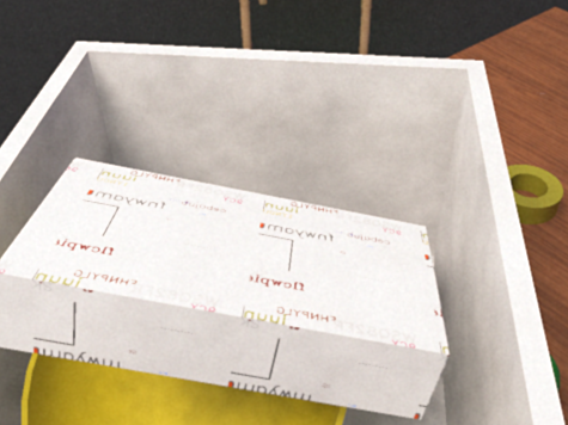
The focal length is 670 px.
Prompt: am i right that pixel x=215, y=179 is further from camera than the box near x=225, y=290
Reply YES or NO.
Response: YES

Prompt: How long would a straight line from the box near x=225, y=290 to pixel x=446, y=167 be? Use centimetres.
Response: 24.7

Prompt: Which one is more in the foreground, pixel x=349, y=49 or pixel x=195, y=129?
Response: pixel x=195, y=129

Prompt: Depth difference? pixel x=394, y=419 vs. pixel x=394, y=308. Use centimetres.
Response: 14.6

